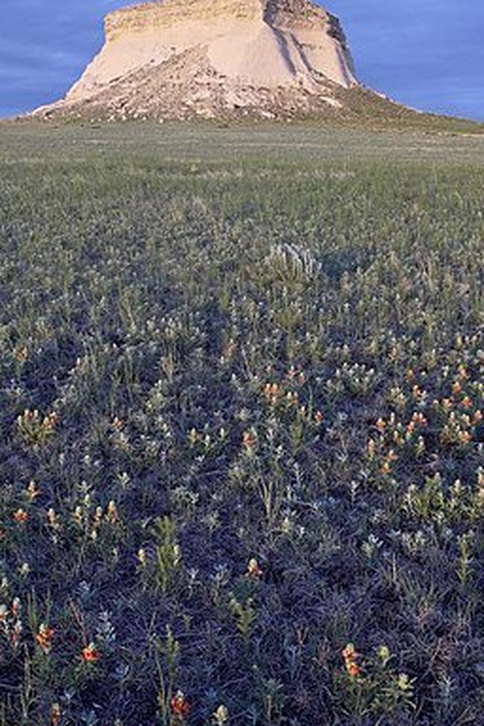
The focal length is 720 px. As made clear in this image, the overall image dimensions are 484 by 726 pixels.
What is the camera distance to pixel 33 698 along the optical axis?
11.1ft

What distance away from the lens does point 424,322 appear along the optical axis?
8161 mm

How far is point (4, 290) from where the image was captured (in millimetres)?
9037

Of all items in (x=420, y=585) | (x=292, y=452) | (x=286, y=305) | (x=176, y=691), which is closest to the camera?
(x=176, y=691)

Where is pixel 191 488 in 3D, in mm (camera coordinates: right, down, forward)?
(-363, 908, 5178)

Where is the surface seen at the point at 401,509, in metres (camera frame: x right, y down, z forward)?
(1.08, 1.00, 4.96)

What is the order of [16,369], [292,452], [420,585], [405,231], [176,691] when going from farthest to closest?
[405,231], [16,369], [292,452], [420,585], [176,691]

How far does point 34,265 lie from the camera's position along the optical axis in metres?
10.1

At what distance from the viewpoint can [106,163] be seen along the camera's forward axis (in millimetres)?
26907

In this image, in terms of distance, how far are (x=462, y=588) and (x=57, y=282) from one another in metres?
6.68

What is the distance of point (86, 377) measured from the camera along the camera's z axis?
6572 mm

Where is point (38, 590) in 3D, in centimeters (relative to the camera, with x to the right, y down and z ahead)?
(-120, 134, 416)

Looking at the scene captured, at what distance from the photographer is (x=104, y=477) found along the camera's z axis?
5.22 metres

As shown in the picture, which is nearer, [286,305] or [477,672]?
[477,672]

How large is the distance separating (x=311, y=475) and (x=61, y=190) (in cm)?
1441

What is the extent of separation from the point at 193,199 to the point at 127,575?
41.9 ft

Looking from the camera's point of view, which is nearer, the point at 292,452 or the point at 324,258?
the point at 292,452

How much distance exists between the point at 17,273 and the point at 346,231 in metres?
6.00

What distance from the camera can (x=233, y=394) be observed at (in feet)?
21.4

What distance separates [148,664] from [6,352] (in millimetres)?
4089

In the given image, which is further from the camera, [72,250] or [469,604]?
[72,250]

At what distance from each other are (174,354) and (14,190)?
12192 millimetres

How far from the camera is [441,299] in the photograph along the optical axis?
29.5 ft
